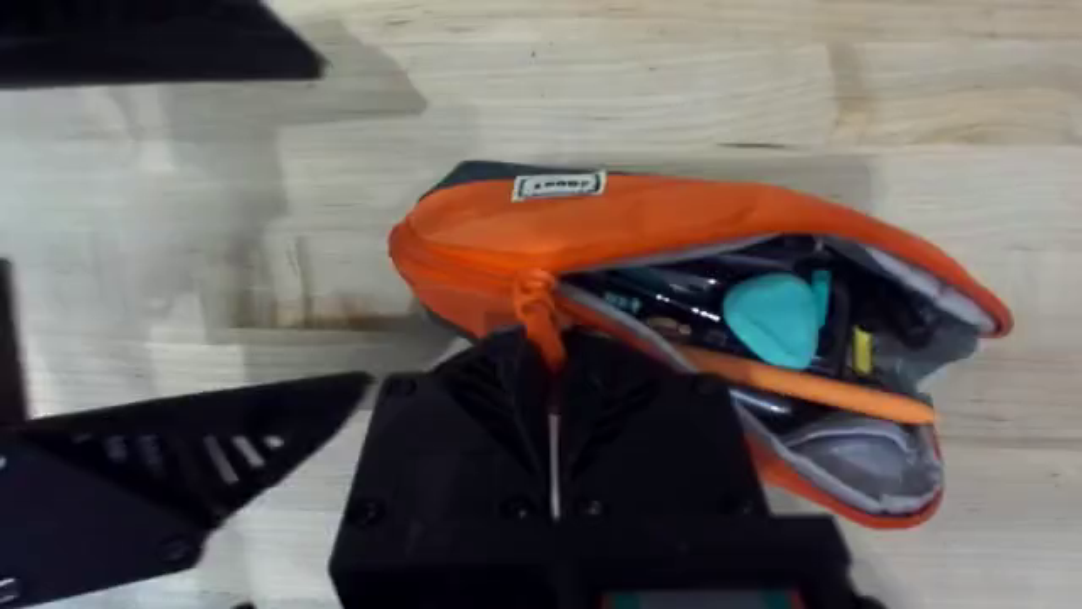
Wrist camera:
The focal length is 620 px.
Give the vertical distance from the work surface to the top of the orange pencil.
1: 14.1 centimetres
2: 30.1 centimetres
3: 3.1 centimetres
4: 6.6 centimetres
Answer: 4
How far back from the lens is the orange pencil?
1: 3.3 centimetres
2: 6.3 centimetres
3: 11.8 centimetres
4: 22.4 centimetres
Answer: 4
